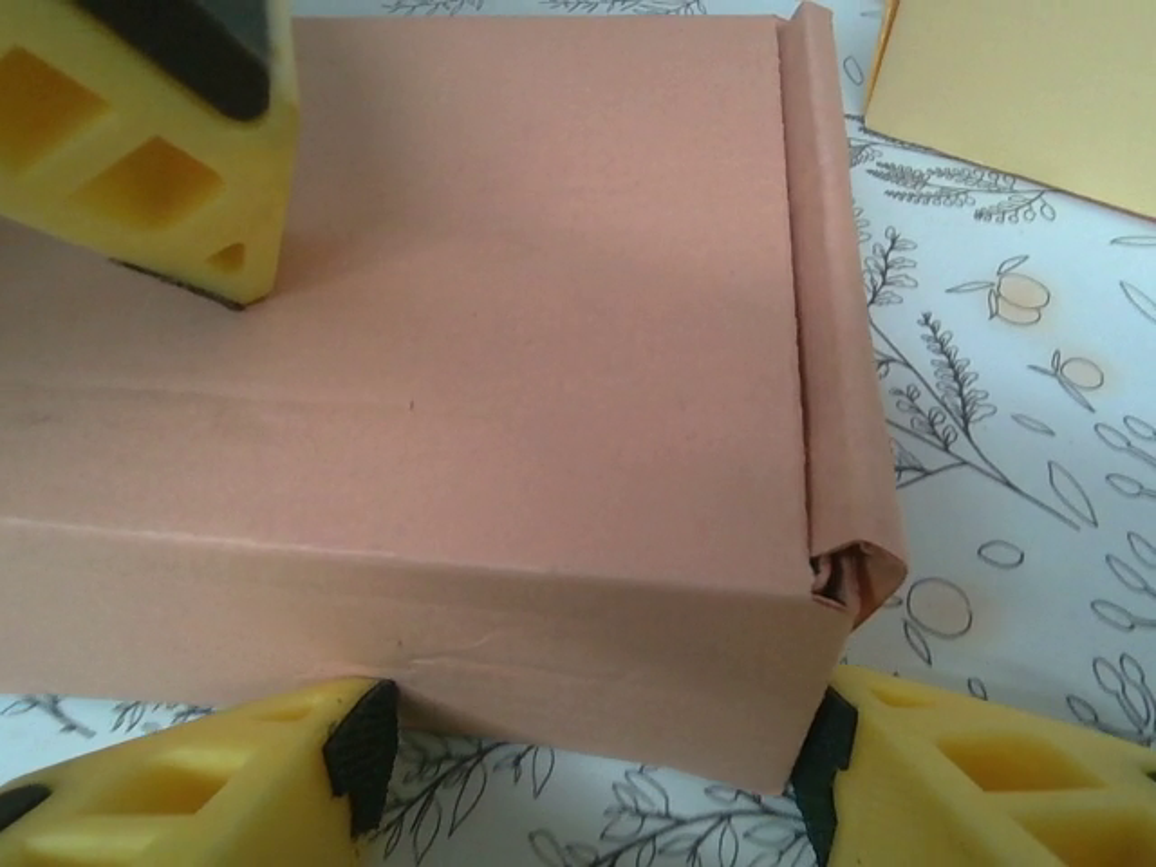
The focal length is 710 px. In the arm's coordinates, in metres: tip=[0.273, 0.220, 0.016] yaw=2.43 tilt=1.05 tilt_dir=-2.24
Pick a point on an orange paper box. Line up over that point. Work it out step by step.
Orange paper box: at (539, 438)
Spot straight below the gripper: (592, 701)
Gap right in the picture ≈ -0.003 m
Gap up in the picture ≈ 0.017 m
Picture right, in the arm's axes = (cos(yaw), sin(yaw)) = (cos(2.43), sin(2.43)) = (-0.757, 0.653)
Picture up, in the arm's axes = (-sin(yaw), cos(yaw)) = (-0.653, -0.757)
Move = gap right * picture right + gap up * picture up = -0.003 * (-0.757, 0.653) + 0.017 * (-0.653, -0.757) = (-0.009, -0.015) m
New position = tip + move = (0.273, 0.220) + (-0.009, -0.015) = (0.264, 0.205) m
Length of the move = sqrt((-0.009)^2 + (-0.015)^2) = 0.017 m
Lined up before moving (within 0.02 m)? 0.017 < 0.02, so yes
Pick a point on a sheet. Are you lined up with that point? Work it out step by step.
Sheet: at (1008, 289)
Spot straight below the gripper: (592, 701)
Gap right in the picture ≈ 0.081 m
Gap up in the picture ≈ 0.074 m
Picture right, in the arm's axes = (cos(yaw), sin(yaw)) = (cos(2.43), sin(2.43)) = (-0.757, 0.653)
Picture up, in the arm's axes = (-sin(yaw), cos(yaw)) = (-0.653, -0.757)
Move = gap right * picture right + gap up * picture up = 0.081 * (-0.757, 0.653) + 0.074 * (-0.653, -0.757) = (-0.110, -0.003) m
New position = tip + move = (0.273, 0.220) + (-0.110, -0.003) = (0.163, 0.217) m
Length of the move = sqrt((-0.110)^2 + (-0.003)^2) = 0.110 m
Lined up (within 0.02 m)? 0.110 >= 0.02, so no
